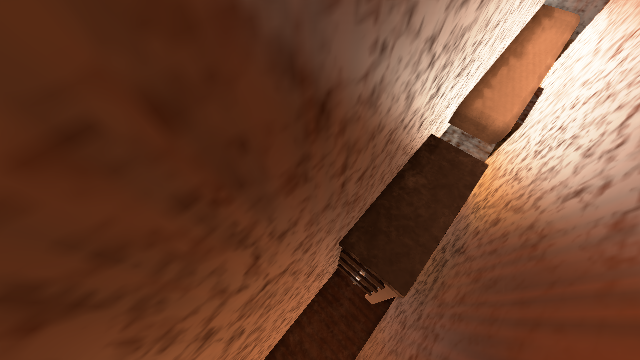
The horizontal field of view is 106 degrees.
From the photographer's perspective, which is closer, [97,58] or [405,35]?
[97,58]

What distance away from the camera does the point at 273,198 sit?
0.28 meters

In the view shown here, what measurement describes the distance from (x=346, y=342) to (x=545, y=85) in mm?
2197

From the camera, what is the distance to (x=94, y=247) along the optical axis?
0.14 meters

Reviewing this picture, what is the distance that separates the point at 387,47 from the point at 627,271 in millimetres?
389

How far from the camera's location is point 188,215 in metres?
0.18

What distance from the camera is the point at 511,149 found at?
4.311 feet

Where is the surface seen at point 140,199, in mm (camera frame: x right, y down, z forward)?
(-107, 12, 144)

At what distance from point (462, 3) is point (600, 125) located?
0.52 m

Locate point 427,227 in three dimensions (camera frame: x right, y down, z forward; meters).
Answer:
(0.411, 0.181, 0.922)

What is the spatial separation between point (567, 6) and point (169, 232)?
9.858 ft

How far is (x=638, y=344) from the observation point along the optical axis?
0.23m

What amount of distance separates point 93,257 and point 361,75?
10.69 inches

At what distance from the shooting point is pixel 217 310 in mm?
345

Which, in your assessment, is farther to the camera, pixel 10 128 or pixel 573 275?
pixel 573 275

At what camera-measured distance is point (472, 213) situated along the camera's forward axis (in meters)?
1.13

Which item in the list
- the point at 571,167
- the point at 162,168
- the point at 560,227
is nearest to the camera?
the point at 162,168

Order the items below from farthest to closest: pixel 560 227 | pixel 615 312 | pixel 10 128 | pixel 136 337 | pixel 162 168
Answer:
1. pixel 560 227
2. pixel 615 312
3. pixel 136 337
4. pixel 162 168
5. pixel 10 128

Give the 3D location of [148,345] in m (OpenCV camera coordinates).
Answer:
(-0.179, 0.172, 0.252)

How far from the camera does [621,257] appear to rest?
306 millimetres

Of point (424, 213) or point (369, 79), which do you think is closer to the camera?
point (369, 79)

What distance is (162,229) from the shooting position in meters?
0.17

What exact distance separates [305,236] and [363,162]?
190 millimetres
